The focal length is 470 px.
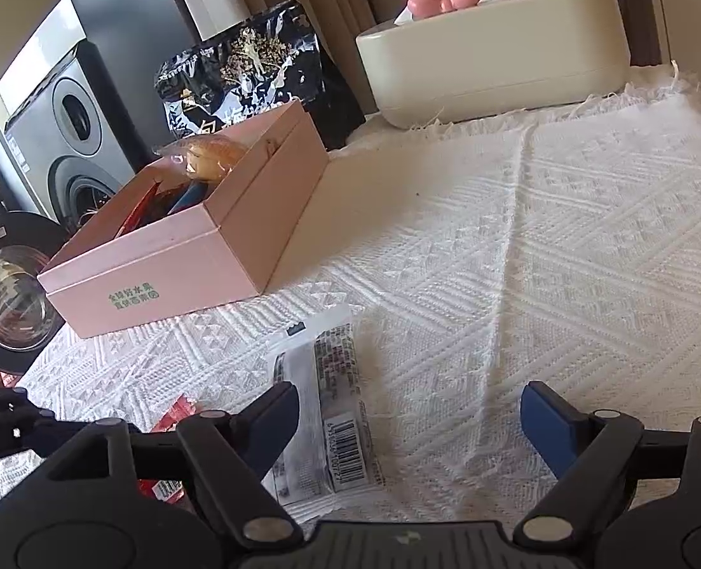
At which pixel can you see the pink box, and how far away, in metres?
(180, 256), 0.277 metres

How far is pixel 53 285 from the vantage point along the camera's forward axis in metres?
0.325

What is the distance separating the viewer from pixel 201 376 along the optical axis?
0.248m

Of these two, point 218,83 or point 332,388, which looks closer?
point 332,388

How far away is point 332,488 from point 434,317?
9.0cm

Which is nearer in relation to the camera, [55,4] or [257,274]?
[257,274]

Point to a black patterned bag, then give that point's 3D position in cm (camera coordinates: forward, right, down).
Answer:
[250,65], at (46.0, -11.1, -23.1)

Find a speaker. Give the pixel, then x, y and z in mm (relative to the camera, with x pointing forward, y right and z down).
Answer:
(66, 122), at (876, -644, -351)

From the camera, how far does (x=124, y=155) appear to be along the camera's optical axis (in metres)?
0.859

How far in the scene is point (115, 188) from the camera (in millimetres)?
950

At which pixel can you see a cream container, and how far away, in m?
[498, 53], 0.338 m

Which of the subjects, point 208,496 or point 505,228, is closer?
point 208,496

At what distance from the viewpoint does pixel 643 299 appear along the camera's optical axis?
0.166 meters

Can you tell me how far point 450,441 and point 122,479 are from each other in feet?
0.385

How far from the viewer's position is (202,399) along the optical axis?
0.231 meters

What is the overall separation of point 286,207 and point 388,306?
0.142 meters

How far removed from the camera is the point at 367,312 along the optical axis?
23.4cm

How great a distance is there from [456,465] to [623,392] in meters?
0.063

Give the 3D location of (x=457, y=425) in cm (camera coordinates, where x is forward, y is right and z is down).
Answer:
(16.0, 3.7, 5.0)

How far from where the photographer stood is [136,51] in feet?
2.216

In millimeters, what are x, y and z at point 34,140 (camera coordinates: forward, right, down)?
(988, -832, -363)
